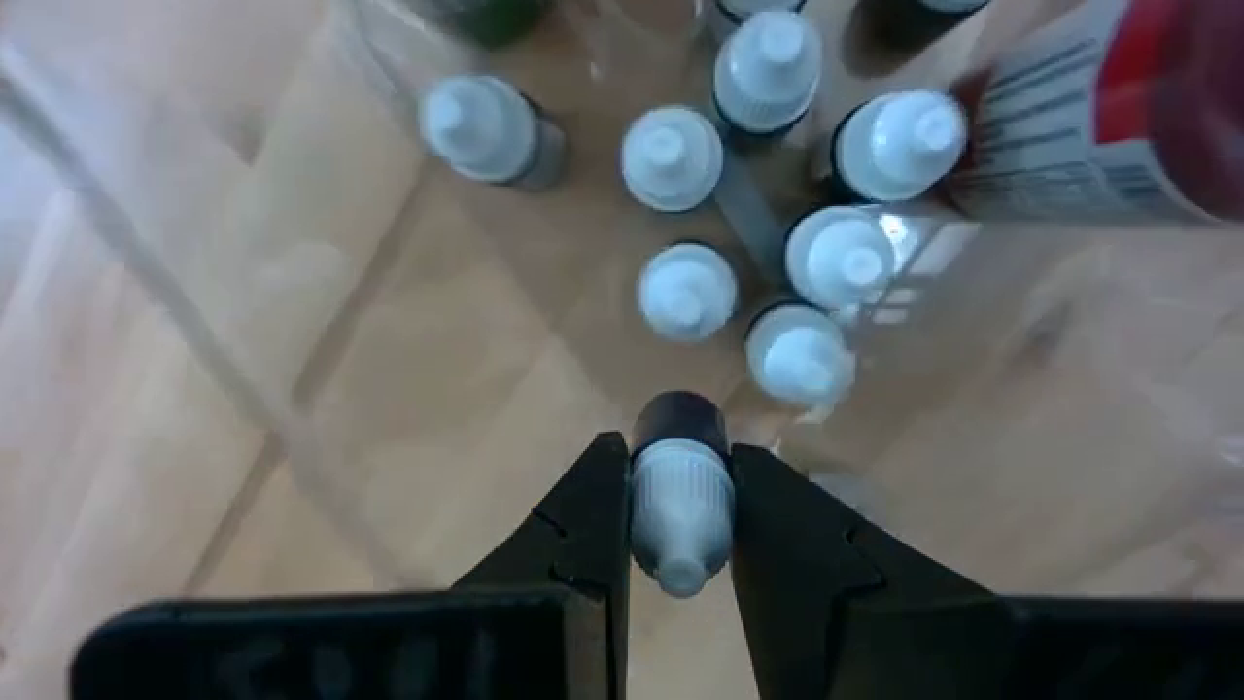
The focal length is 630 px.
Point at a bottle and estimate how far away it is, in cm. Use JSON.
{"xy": [486, 127], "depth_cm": 10.5}
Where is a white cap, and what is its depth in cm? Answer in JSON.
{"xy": [685, 487], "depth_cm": 8.9}
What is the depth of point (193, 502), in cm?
18.3
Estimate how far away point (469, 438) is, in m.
0.167
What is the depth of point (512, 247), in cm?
15.5
